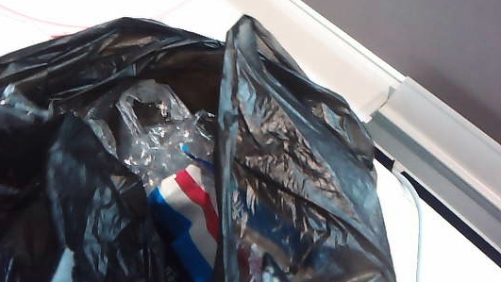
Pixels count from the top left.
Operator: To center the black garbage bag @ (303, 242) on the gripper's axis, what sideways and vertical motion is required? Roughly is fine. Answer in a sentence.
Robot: It's 0.04 m right and 0.04 m down.
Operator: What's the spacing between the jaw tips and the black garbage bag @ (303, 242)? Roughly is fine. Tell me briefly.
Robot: My estimate: 0.07 m.
